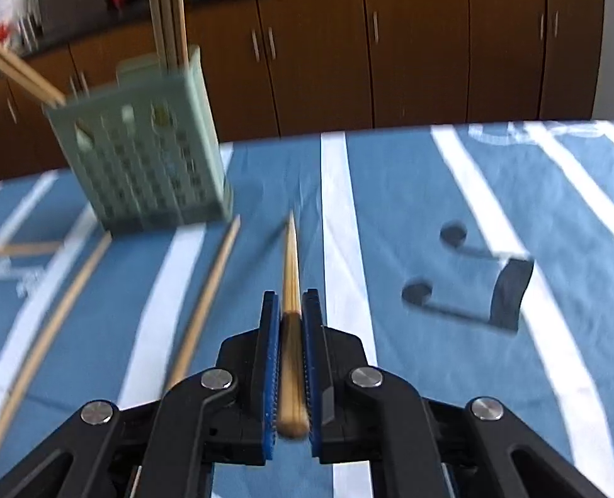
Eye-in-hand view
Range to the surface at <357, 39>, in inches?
About 49.4 in
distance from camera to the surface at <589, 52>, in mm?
About 1253 mm
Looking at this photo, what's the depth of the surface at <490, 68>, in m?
About 1.330 m
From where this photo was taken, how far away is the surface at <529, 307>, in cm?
About 23.4 cm
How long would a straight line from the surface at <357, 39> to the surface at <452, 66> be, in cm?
About 40.2 cm
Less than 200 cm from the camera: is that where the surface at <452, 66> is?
Yep
